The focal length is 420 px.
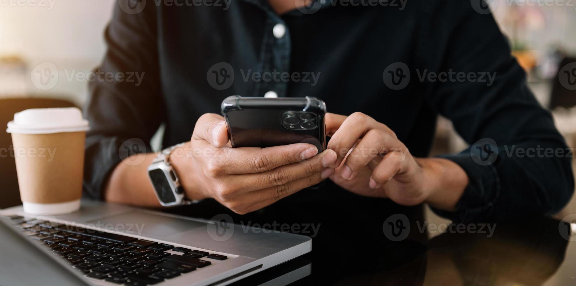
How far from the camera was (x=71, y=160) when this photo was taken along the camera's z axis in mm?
632

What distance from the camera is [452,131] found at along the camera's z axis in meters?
3.89

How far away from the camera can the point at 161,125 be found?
109 cm

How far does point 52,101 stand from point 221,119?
98cm

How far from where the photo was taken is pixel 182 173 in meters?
0.63

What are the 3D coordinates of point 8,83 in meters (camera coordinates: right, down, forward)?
(-1.90, -0.41, 2.84)

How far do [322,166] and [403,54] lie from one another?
1.67 feet

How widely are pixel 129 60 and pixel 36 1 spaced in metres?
2.23

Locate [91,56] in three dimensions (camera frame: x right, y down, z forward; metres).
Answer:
(-1.36, -0.60, 2.90)

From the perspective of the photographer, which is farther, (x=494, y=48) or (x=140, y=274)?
(x=494, y=48)

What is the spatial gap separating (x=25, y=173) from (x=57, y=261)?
42cm

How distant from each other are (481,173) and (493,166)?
35 mm

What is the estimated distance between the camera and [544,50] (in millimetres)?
4379

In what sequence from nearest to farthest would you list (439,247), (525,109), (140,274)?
1. (140,274)
2. (439,247)
3. (525,109)

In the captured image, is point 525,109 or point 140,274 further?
point 525,109

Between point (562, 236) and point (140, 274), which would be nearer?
point (140, 274)

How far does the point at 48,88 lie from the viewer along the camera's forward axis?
9.93 ft

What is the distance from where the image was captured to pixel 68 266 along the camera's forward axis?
281mm

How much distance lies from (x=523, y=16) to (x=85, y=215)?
493 cm

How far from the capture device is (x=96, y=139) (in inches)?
32.5

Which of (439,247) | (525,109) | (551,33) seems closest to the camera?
(439,247)

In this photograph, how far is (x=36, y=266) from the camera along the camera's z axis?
0.27 meters

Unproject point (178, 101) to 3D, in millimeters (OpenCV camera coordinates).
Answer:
(-250, -95, 954)
